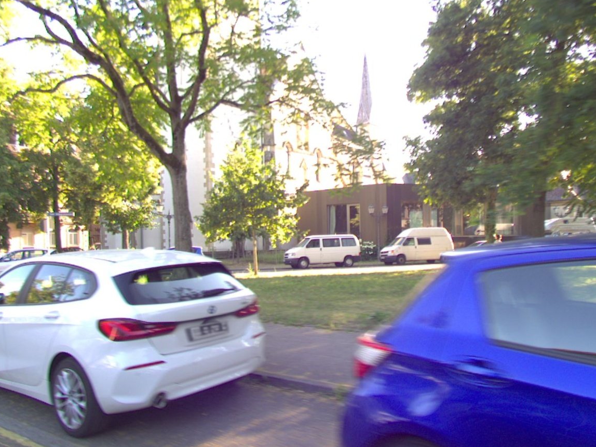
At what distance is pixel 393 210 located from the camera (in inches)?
1506

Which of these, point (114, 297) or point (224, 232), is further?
point (224, 232)

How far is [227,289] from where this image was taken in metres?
4.61

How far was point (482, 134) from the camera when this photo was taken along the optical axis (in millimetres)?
16418

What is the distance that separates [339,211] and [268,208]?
78.2ft

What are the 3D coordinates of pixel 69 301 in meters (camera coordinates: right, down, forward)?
(-1.85, 0.62, 4.25)

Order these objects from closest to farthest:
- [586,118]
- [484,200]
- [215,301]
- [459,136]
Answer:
[215,301], [586,118], [459,136], [484,200]

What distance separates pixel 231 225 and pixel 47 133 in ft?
25.8

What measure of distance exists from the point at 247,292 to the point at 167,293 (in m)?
0.83

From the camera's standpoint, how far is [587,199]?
4948 centimetres

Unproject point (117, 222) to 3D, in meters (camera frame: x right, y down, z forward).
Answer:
(-11.17, -0.03, 32.69)

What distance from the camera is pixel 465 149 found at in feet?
59.6

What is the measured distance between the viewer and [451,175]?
1928 cm

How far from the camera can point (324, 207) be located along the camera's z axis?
41.6 meters

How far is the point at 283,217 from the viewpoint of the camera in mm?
24054

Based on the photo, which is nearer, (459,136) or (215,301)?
(215,301)

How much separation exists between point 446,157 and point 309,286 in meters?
8.03

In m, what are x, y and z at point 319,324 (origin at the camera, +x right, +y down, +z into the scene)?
(0.34, 1.56, 8.12)

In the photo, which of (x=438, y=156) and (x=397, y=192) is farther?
(x=397, y=192)

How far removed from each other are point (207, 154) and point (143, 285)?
36616mm

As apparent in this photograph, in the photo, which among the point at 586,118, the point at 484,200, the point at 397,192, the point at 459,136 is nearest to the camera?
the point at 586,118

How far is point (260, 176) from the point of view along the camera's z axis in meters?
23.9

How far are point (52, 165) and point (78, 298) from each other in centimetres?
5272
